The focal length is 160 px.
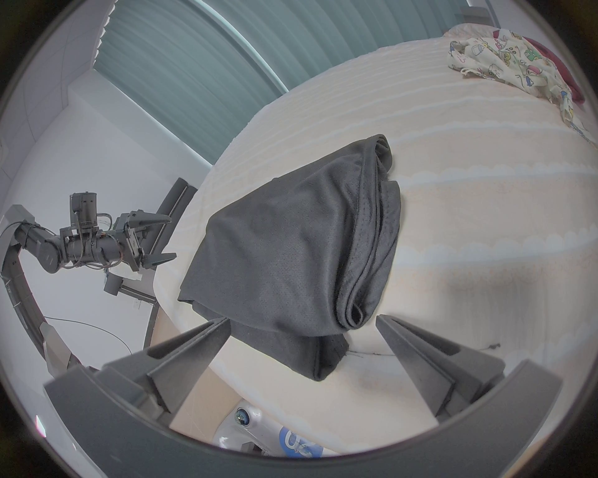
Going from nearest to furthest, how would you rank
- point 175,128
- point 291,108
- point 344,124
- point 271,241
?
point 271,241, point 344,124, point 291,108, point 175,128

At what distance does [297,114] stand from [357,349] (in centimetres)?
57.1

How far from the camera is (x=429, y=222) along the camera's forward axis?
4.13 inches

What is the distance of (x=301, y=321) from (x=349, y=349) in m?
0.041

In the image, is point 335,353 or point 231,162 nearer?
point 335,353

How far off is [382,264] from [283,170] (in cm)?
23.8

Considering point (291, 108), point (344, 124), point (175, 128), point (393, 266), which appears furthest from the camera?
point (175, 128)

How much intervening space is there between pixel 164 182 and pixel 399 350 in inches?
99.15

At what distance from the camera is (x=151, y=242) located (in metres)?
1.445

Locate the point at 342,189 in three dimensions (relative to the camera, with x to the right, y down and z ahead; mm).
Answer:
(37, -43, 130)

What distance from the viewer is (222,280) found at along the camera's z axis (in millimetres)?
155

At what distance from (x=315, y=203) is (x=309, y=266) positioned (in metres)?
0.054

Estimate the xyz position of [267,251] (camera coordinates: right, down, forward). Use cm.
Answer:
(-2.7, 1.0, 13.6)

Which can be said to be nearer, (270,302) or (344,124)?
(270,302)

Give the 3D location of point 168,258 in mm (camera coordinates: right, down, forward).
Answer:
(-267, 39, 274)

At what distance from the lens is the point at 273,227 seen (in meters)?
0.145

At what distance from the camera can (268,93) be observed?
1.159 metres

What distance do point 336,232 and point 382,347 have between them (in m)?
0.085

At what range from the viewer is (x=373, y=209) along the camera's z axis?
0.369 feet

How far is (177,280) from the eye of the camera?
353mm

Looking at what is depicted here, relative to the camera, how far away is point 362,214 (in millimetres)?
115

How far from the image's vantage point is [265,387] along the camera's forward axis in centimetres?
11.4

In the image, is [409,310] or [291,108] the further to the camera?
[291,108]
